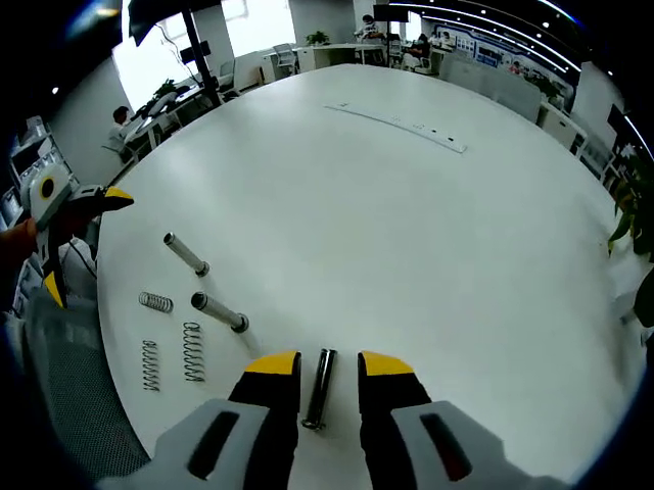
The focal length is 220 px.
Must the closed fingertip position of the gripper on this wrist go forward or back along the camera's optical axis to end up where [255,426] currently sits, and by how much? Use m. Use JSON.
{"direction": "back", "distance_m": 0.078}

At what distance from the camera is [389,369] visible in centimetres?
8.5

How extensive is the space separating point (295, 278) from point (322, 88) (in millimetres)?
571

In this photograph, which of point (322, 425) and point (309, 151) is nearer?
point (322, 425)

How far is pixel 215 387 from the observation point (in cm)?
13.1

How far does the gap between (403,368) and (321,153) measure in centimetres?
27.2

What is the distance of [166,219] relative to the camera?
244mm

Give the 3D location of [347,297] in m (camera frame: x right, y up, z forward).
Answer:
(0.013, -0.035, 0.165)

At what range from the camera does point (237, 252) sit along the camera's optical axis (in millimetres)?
199

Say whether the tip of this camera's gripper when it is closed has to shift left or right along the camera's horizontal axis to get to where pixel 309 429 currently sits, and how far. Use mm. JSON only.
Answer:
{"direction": "left", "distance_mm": 19}

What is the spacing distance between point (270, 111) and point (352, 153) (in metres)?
0.290

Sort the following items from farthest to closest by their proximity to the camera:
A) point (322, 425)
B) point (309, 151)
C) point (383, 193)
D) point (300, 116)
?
point (300, 116) > point (309, 151) > point (383, 193) > point (322, 425)

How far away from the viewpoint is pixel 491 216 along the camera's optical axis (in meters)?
0.193

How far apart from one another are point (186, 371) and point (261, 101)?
629 mm

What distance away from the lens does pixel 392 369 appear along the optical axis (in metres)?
0.085

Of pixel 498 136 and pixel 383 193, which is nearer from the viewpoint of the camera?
pixel 383 193

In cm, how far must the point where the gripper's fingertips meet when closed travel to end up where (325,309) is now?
4.1

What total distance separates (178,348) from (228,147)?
0.338 meters

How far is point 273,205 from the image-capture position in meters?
0.227

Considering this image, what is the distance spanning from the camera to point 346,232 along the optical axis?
7.81 inches

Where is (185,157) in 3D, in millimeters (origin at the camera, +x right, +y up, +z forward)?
(-307, 202, 346)

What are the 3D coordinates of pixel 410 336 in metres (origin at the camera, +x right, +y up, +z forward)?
(0.059, -0.062, 0.144)

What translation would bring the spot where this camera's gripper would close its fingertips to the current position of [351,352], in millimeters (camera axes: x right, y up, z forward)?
(10, -10, 17)

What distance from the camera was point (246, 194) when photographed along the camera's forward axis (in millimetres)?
244

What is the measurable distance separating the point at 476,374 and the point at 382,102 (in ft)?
1.634

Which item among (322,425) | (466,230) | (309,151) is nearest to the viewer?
(322,425)

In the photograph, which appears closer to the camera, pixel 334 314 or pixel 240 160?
pixel 334 314
